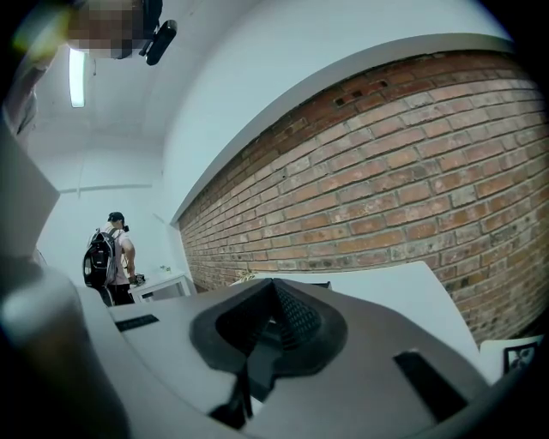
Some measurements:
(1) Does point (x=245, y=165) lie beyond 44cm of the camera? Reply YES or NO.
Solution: YES
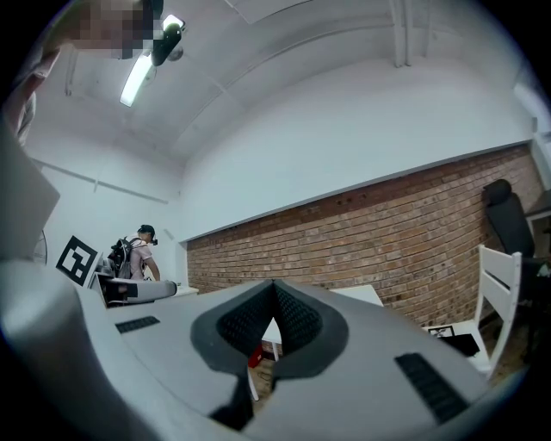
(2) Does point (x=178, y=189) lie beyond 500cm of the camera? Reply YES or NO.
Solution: NO
